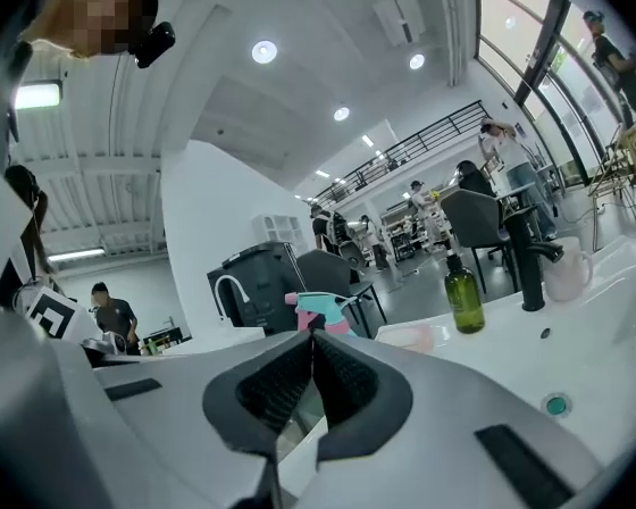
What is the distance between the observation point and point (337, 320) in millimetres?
214

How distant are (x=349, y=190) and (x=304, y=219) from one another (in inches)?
102.43

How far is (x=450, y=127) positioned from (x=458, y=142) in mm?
489

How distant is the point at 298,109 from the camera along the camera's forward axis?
3.704m

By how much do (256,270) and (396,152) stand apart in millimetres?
5498

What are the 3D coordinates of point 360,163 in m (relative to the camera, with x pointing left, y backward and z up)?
(-1.461, -5.309, 3.111)

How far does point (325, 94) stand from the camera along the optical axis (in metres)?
3.443

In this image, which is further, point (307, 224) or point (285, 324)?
point (307, 224)

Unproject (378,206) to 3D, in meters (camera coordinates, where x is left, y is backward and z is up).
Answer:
(-1.934, -5.150, 1.527)

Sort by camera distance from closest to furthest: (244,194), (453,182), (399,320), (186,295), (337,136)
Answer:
1. (186,295)
2. (399,320)
3. (244,194)
4. (453,182)
5. (337,136)

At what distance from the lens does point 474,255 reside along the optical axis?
1037 millimetres

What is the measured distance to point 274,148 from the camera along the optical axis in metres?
4.728

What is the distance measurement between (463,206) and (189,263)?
2.049 meters

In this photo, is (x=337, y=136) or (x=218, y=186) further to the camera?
(x=337, y=136)

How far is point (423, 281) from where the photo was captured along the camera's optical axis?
2.058 meters

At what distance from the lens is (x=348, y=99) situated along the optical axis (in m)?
3.675

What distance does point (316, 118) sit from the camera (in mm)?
4111

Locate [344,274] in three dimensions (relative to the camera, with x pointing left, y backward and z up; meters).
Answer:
(-0.178, -1.131, -0.133)

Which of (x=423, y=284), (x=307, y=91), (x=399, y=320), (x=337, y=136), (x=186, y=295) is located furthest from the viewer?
(x=337, y=136)

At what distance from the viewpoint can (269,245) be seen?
4.437 feet

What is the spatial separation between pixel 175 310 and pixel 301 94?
235.48 inches

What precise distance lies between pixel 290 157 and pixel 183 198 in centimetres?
486.6

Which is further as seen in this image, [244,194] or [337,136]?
[337,136]
